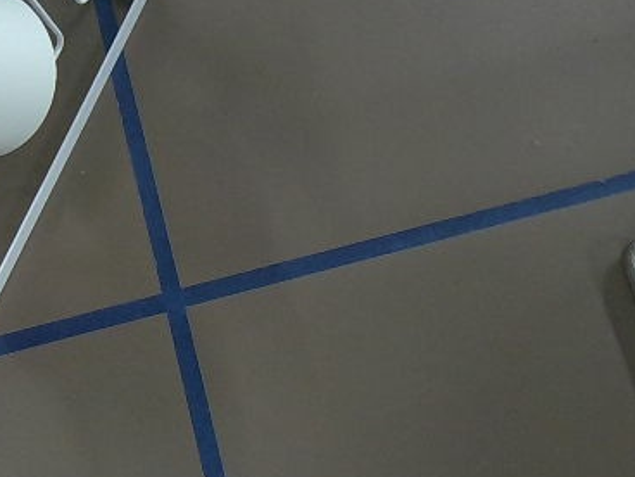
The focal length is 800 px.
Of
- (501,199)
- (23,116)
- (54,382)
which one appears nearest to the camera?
(23,116)

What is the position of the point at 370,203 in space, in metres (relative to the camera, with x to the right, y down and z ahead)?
(0.027, -0.019, 0.425)

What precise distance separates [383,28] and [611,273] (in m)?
0.177

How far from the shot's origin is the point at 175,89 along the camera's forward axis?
428 mm

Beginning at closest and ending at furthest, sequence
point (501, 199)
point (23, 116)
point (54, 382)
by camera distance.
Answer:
1. point (23, 116)
2. point (54, 382)
3. point (501, 199)

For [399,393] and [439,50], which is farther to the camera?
[439,50]

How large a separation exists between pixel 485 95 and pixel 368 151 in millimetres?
72

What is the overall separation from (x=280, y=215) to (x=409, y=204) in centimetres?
6.8

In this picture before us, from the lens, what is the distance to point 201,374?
1.321ft

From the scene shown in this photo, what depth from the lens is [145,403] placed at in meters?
0.398

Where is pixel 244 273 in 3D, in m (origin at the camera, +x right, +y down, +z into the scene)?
(-0.038, 0.018, 0.413)

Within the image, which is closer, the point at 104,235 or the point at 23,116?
the point at 23,116

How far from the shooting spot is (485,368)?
414 millimetres

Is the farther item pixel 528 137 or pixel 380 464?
pixel 528 137

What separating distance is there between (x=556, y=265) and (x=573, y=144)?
67 mm

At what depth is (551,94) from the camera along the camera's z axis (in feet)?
1.454

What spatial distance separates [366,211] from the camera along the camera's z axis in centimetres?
42.4

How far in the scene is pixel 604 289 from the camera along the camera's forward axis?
426 mm

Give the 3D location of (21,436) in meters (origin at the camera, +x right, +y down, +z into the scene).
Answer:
(-0.146, 0.098, 0.391)

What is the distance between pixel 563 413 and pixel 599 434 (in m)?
0.020

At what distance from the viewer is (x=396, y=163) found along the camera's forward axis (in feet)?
1.410

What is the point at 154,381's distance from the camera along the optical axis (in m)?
0.400

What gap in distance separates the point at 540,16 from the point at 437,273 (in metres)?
0.157
